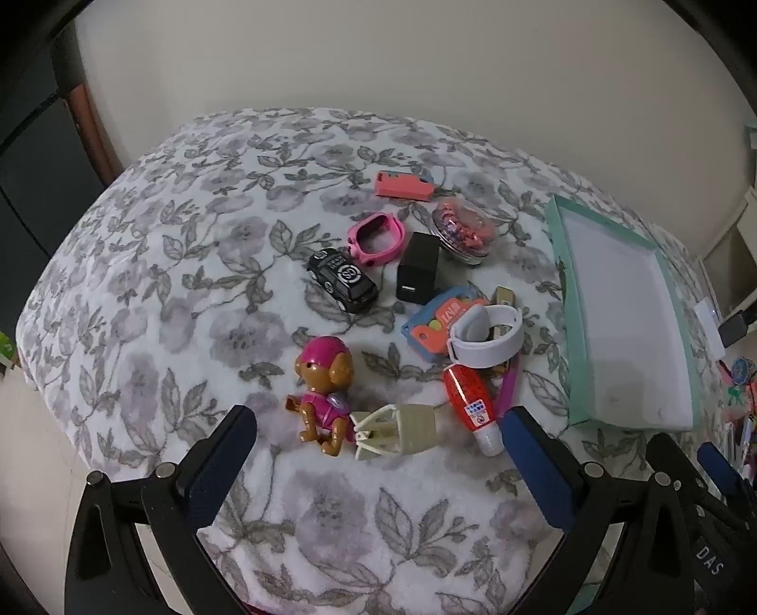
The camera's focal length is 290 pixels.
I need the length of the black charger cube near [419, 267]. Roughly is fine. Answer in a sentence. End to end, the black charger cube near [419, 267] spans about 6 centimeters.
Would a 6.7 centimeters slot accommodate the black charger cube near [419, 267] widthwise? True or false? True.
Is the coral case near [402, 185] nearer the camera than the black toy car near [343, 279], or is it the reverse? Answer in a sentence. When the coral case near [402, 185] and the black toy car near [343, 279] are compared by distance to the camera, the closer is the black toy car.
Is the black toy car near [343, 279]'s width under 2 centimeters? True or false? False.
How far is the pink watch case near [376, 237] from where the picture was taken? Roughly is fine. Answer in a sentence. Relative to the camera, the pink watch case near [376, 237] sits at a depth of 29 centimeters.
Please identify which of the black charger cube near [419, 267] and the floral blanket near [142, 284] is nearest the camera. Answer in a sentence. Checking the black charger cube near [419, 267] against the floral blanket near [142, 284], the one with less depth is the black charger cube.
which one is more distant the round tin near [462, 230] or the red-white glue bottle near [471, 407]
Answer in a sentence. Between the round tin near [462, 230] and the red-white glue bottle near [471, 407], the more distant from the lens is the round tin.
